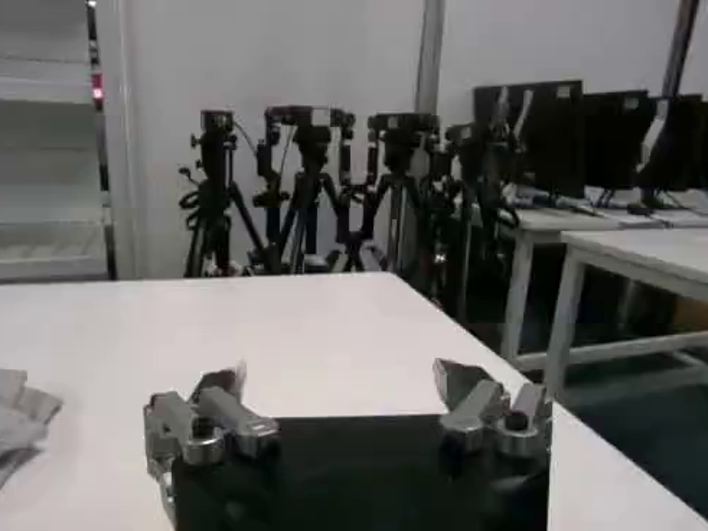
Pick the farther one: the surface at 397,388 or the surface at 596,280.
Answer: the surface at 596,280
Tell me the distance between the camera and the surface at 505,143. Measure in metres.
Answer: approx. 1.39 meters
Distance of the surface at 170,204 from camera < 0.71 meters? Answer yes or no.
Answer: no
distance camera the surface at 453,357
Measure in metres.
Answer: approx. 0.52 meters
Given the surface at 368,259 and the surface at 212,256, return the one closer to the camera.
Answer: the surface at 212,256
